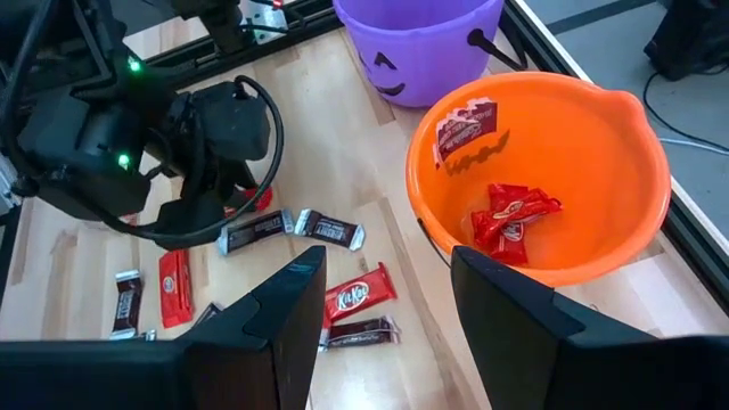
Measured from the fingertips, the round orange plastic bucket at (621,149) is 24 centimetres away.
